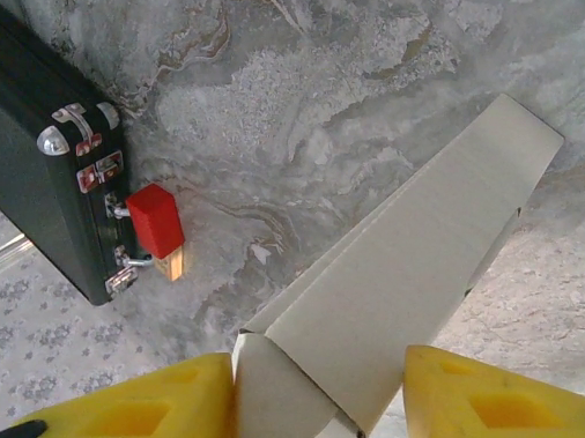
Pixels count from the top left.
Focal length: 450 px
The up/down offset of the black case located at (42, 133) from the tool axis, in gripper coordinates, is 22 millimetres down.
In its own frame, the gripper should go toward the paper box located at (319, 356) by 0 millimetres to the left and 2 millimetres up.
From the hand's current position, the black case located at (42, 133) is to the left.
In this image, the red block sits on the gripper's left.
